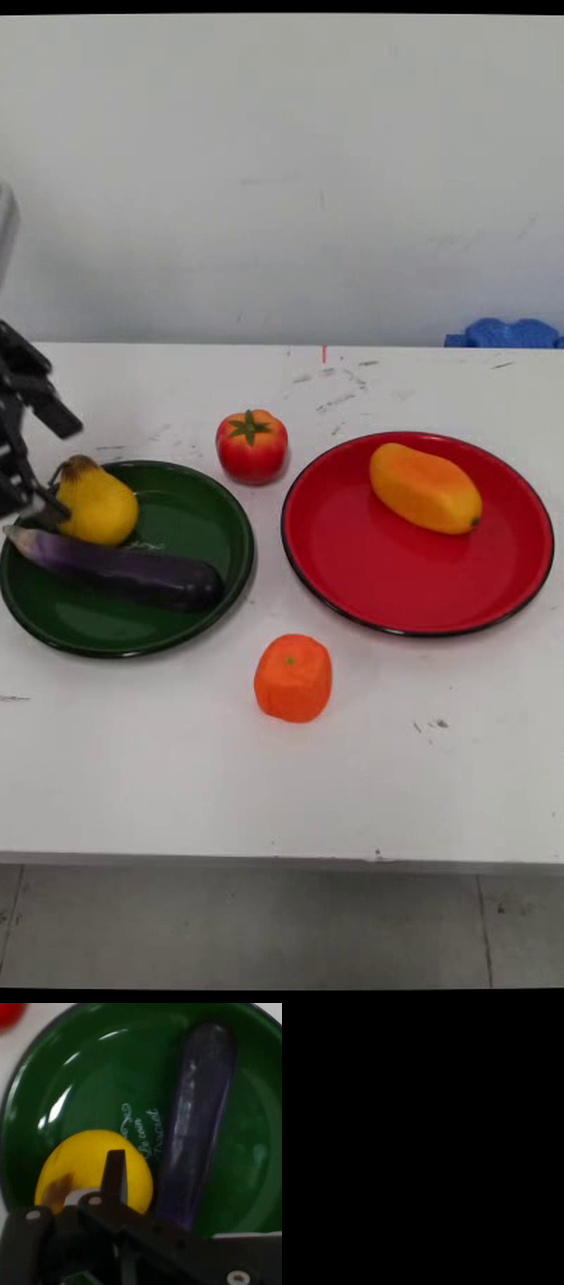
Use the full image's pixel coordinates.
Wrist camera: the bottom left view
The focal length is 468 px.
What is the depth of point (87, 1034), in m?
0.340
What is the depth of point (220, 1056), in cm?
32.0
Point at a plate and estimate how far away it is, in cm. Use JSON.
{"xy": [98, 1075], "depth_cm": 34.6}
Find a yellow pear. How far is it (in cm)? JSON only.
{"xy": [87, 1164], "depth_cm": 27.5}
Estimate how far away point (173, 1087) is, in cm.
34.5
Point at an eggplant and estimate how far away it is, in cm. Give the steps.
Pixel: (198, 1121)
Opposite edges: (170, 1119), (218, 1129)
Size in pixels = sqrt((218 - 170)^2 + (1129 - 1119)^2) = 49 px
Physical size: about 3.3 cm
Distance = focal length * physical size / size in pixels = 468 * 3.3 / 49 = 31.5 cm
